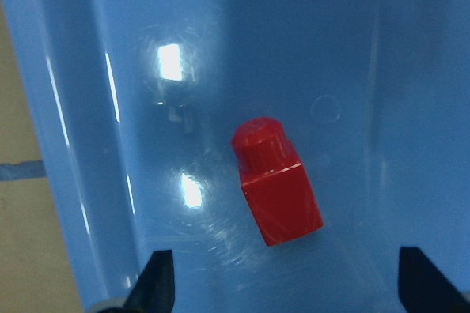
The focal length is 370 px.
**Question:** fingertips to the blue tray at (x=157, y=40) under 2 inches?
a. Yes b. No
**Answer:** b

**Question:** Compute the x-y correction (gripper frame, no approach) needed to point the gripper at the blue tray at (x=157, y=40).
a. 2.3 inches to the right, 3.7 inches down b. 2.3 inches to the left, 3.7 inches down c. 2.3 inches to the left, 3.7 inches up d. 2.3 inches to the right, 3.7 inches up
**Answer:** c

